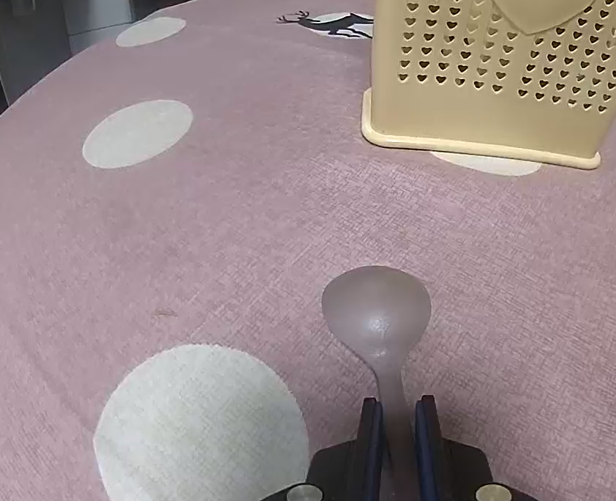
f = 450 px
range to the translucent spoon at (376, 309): 15 cm
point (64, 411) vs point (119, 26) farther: point (119, 26)
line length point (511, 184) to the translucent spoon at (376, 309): 10 cm
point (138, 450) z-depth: 12 cm
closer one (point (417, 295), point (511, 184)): point (417, 295)
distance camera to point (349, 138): 22 cm
